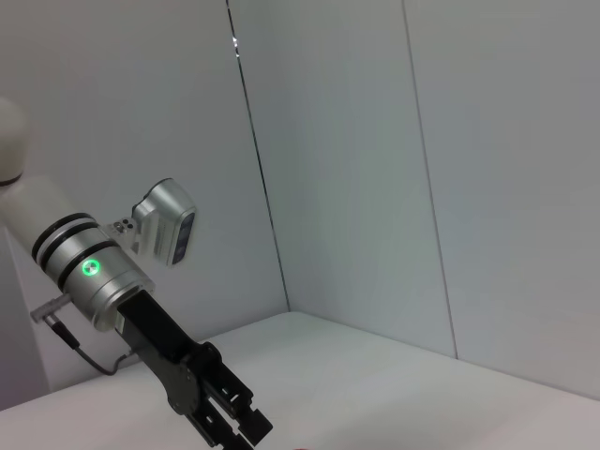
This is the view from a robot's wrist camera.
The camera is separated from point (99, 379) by 803 millimetres.
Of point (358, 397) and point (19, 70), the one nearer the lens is point (358, 397).
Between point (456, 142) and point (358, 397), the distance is 278 millimetres.
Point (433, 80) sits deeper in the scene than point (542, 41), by 108 millimetres.
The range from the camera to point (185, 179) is 873 millimetres.
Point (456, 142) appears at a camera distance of 546 millimetres.
